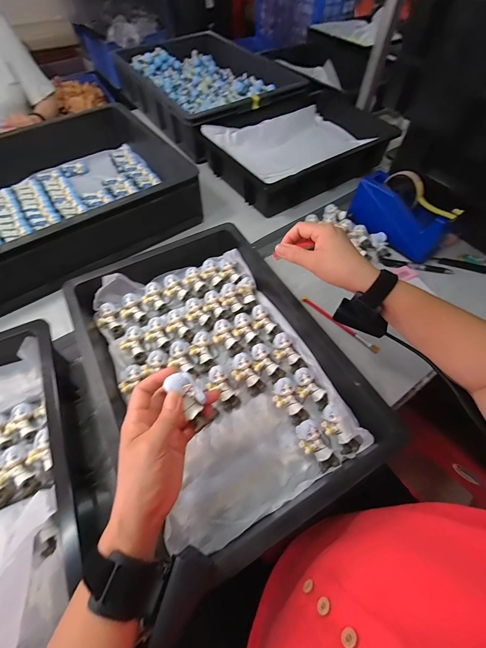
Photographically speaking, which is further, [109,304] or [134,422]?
[109,304]

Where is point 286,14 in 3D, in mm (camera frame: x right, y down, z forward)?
(267, -1918, 1733)

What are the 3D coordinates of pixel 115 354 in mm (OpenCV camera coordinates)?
(-199, 47, 436)

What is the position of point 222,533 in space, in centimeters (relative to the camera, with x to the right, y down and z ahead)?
(-2.3, 24.0, 31.9)

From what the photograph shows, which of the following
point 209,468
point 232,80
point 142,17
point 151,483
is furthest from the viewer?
point 142,17

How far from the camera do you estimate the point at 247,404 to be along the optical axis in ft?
1.317

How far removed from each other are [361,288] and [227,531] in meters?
0.324

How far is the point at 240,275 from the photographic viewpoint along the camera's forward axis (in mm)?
519

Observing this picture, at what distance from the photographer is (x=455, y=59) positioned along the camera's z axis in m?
0.422

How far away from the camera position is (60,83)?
1.750m

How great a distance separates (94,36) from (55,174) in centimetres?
149.8

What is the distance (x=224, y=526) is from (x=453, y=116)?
0.702 m

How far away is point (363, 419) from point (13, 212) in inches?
31.76

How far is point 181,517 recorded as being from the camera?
33.2 cm

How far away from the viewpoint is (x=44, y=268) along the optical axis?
551 mm

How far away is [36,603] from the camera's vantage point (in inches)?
10.92

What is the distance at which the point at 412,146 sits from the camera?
563 mm

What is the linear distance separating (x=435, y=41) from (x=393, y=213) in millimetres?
254

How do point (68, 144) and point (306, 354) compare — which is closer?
point (306, 354)

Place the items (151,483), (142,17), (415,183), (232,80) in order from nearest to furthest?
1. (151,483)
2. (415,183)
3. (232,80)
4. (142,17)

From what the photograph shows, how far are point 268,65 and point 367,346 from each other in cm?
89.1

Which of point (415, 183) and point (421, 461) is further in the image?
point (421, 461)

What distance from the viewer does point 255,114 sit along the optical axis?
765 millimetres
